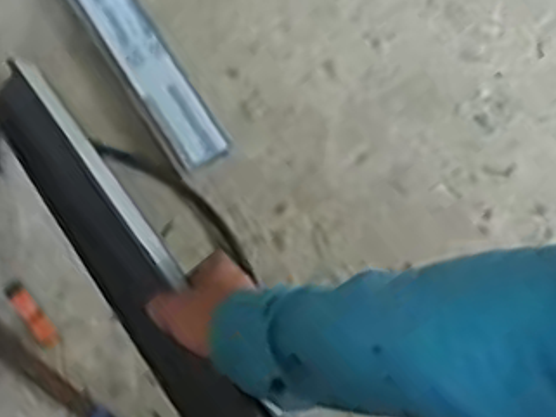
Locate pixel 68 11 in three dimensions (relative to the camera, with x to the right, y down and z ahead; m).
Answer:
(-0.200, -0.188, 0.929)

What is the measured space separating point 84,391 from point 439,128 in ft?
1.371

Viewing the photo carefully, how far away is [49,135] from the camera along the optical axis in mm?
817

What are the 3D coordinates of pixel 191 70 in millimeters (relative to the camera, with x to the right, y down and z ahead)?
(-85, -132, 950)

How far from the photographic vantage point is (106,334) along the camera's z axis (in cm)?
83.1

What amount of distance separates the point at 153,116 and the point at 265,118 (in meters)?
0.109

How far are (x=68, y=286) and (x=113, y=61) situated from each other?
8.61 inches

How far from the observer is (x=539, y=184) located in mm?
959

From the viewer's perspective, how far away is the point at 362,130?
3.091 ft

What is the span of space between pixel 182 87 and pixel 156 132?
0.157ft

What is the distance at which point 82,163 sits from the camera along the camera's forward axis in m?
0.792

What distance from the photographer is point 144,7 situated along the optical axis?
0.955m

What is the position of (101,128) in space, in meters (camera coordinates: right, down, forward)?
(-0.166, -0.075, 0.914)

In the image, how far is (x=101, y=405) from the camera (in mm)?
799

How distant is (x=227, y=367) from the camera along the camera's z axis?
62.9 cm

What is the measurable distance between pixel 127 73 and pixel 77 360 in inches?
10.65

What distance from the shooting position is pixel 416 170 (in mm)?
941

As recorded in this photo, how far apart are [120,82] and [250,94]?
12.3cm
